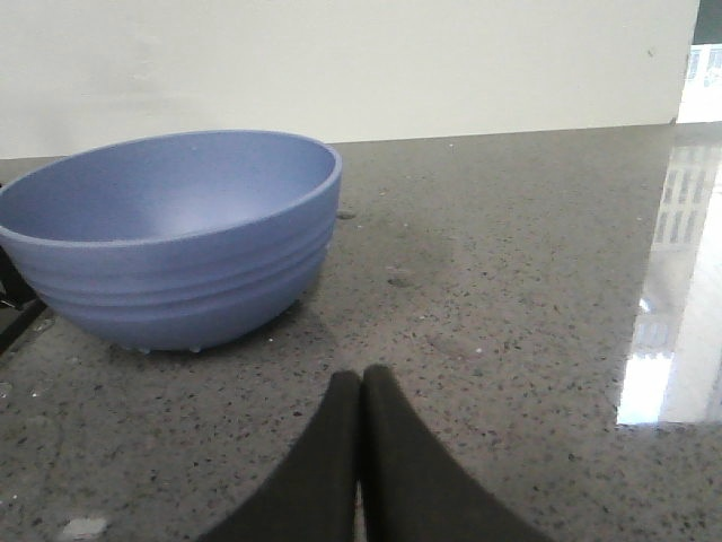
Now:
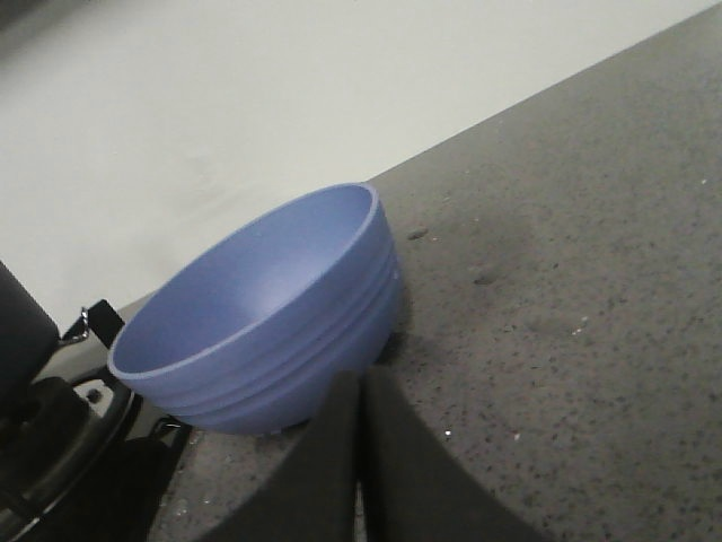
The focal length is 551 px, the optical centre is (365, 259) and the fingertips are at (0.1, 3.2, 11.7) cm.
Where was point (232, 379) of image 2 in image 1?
[132, 282]
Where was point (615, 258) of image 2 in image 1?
[520, 307]
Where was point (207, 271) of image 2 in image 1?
[121, 162]
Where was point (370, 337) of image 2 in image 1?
[281, 295]
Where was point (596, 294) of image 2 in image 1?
[495, 332]
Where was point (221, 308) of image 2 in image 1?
[121, 206]
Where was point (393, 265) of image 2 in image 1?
[329, 236]
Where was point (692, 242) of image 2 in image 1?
[589, 318]
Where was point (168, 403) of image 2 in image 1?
[42, 278]
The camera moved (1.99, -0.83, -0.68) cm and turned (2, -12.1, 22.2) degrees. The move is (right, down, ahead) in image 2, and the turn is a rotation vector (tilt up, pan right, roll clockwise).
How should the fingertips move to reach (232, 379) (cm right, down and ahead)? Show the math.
In image 1: (132, 282)
Lens distortion: small
Without the rotation = (132, 282) rotated by (-2, 12.1, -22.2) degrees = (284, 359)
Parallax in x = 284 - 232 = 52 px
Pixels from centre = 284 - 365 = -81 px
Depth = (focal length · move right - pixels from centre · move ahead) / parallax = (551 · 1.99 - (-81) · (-0.68)) / 52 = (1096.49 - 55.08) / 52 = 1041.41 / 52 = 20.0 cm
Right of the camera = (x - centre x) · depth / focal length = (232 - 365) · 20.0 / 551 = -4.8 cm
Down from the camera = (y - centre y) · depth / focal length = (379 - 259) · 20.0 / 551 = 4.4 cm
From the fingertips = (right, down, depth) - fingertips = (-4.8, 4.4, 20.0) - (0.1, 3.2, 11.7) = (-4.9, 1.2, 8.3) cm
If I closed now, would that point be between the fingertips? no
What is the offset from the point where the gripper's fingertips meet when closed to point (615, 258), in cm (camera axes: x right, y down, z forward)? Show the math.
In image 1: (520, 307)
Lens distortion: small
Without the rotation = (520, 307) rotated by (-2, 12.1, -22.2) degrees = (665, 240)
Parallax in x = 665 - 615 = 50 px
Pixels from centre = 665 - 365 = 300 px
Depth = (focal length · move right - pixels from centre · move ahead) / parallax = (551 · 1.99 - 300 · (-0.68)) / 50 = (1096.49 - (-204)) / 50 = 1300.49 / 50 = 26.0 cm
Right of the camera = (x - centre x) · depth / focal length = (615 - 365) · 26.0 / 551 = 11.8 cm
Down from the camera = (y - centre y) · depth / focal length = (258 - 259) · 26.0 / 551 = 0.0 cm
From the fingertips = (right, down, depth) - fingertips = (11.8, 0.0, 26.0) - (0.1, 3.2, 11.7) = (11.7, -3.2, 14.3) cm
If I closed now, would that point be between the fingertips? no
